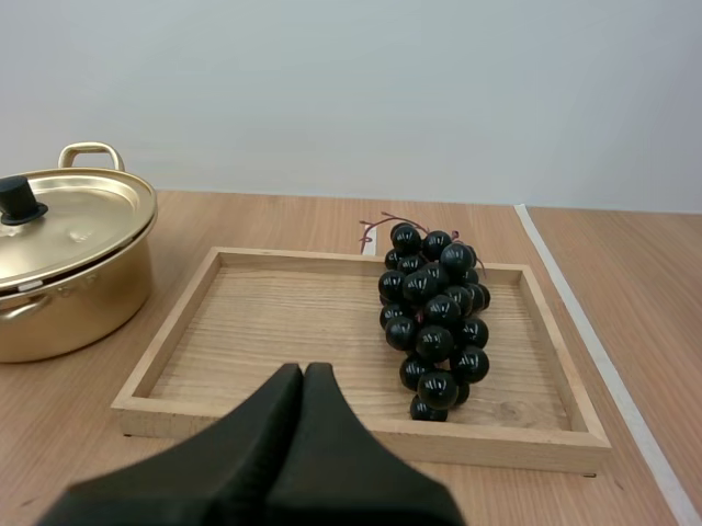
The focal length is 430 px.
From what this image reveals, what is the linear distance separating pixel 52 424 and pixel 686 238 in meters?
0.552

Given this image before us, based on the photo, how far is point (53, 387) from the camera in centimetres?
26.4

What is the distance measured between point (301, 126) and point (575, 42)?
26.5cm

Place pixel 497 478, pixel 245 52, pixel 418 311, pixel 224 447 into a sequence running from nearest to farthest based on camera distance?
pixel 224 447 < pixel 497 478 < pixel 418 311 < pixel 245 52

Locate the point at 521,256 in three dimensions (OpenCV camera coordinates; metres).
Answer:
(0.155, -0.010, 0.392)

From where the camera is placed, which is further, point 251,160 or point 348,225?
point 251,160

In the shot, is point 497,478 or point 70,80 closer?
point 497,478

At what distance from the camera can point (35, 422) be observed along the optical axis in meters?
0.244

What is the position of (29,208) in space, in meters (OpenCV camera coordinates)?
(-0.215, -0.039, 0.279)

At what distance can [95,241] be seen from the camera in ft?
0.897

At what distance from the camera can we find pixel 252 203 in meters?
0.470

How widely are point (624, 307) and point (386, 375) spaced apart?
0.688 feet

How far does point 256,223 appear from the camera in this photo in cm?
43.4

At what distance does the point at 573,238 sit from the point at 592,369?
17.6 cm

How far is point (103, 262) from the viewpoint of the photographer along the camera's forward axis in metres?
0.257

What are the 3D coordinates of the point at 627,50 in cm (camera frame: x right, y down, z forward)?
(24.4, -19.3, 37.4)

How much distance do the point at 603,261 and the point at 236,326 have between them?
32.7 cm

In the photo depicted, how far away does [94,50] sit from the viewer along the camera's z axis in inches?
16.01

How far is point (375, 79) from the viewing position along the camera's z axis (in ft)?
1.328

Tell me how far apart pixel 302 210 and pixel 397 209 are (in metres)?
0.103

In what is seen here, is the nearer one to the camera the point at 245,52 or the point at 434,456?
the point at 434,456

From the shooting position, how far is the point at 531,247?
0.404 meters

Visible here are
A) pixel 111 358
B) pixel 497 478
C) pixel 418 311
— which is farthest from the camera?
pixel 111 358
